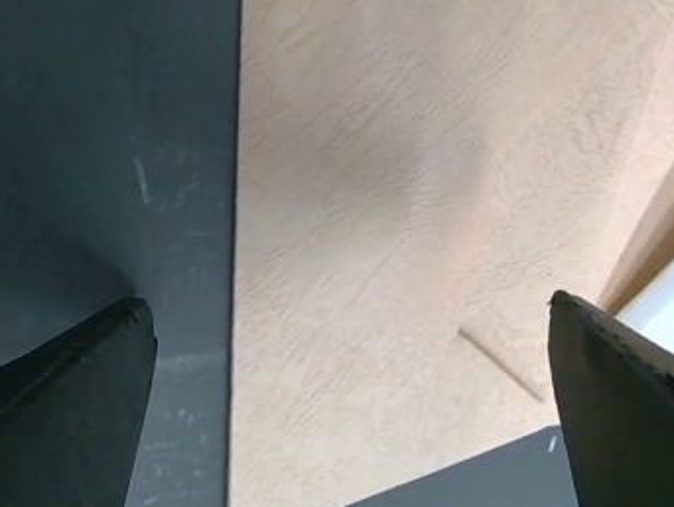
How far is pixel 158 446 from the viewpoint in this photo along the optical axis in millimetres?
175

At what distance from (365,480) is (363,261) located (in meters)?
0.08

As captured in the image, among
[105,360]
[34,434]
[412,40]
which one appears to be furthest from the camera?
[412,40]

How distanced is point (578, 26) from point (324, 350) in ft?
0.31

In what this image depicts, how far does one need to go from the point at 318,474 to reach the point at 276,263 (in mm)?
74

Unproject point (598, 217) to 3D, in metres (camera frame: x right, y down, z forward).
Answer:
(0.071, -0.010, 0.208)

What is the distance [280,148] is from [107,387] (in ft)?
0.18

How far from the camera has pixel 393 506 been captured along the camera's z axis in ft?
0.77

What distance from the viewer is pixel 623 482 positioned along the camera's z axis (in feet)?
0.36

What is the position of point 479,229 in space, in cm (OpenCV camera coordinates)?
(3.5, -0.6, 18.8)

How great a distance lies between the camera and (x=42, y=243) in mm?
135

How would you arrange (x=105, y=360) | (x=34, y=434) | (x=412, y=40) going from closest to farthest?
(x=34, y=434) < (x=105, y=360) < (x=412, y=40)

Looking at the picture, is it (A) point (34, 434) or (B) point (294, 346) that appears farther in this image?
(B) point (294, 346)

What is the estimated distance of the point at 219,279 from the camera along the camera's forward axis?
6.23 inches

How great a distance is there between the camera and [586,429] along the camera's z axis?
0.13 m

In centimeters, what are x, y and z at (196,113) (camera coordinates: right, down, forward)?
(-2.5, -2.5, 13.6)

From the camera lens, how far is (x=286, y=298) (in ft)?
0.56

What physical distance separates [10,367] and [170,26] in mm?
59

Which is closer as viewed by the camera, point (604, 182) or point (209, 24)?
point (209, 24)

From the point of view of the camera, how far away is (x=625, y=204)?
0.691 ft

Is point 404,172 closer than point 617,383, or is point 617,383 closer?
point 617,383

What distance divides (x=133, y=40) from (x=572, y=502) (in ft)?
0.81

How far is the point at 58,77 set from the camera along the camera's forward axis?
0.396 feet
